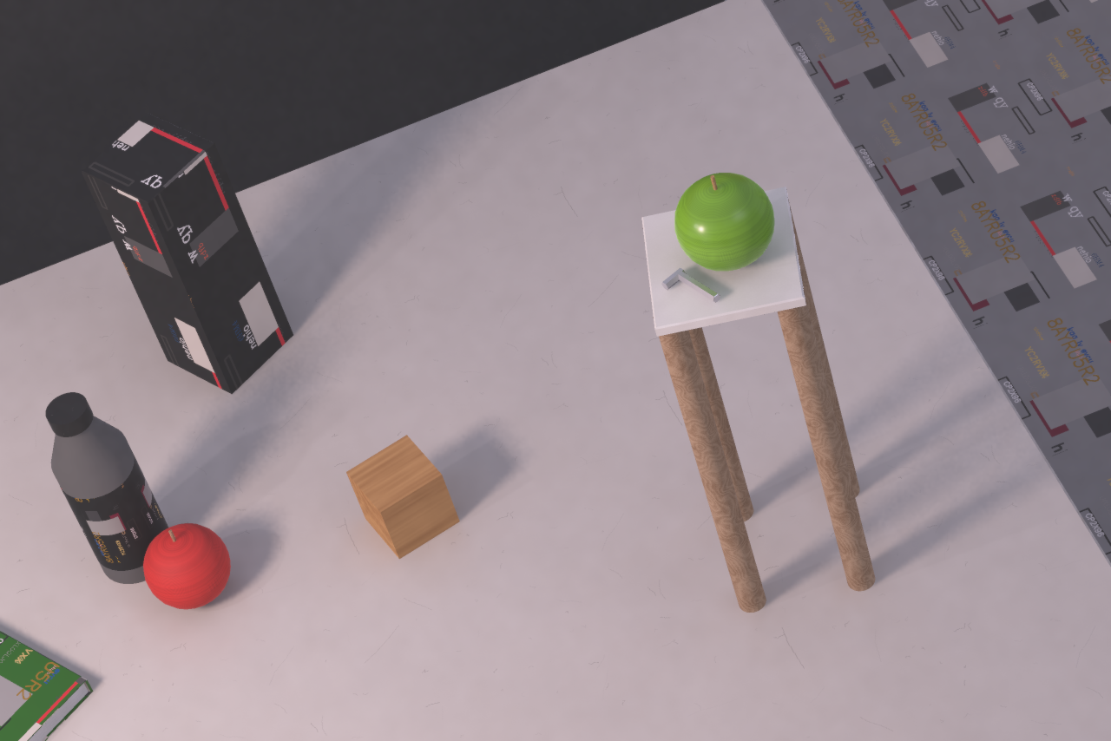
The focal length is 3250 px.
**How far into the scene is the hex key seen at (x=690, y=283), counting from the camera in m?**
1.99 m

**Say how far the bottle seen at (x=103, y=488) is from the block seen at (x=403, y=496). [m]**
0.21 m

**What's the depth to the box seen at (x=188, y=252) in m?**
2.34 m

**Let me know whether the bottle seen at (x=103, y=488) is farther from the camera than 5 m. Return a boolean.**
false

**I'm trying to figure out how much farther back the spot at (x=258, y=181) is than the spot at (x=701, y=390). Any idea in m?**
0.82 m

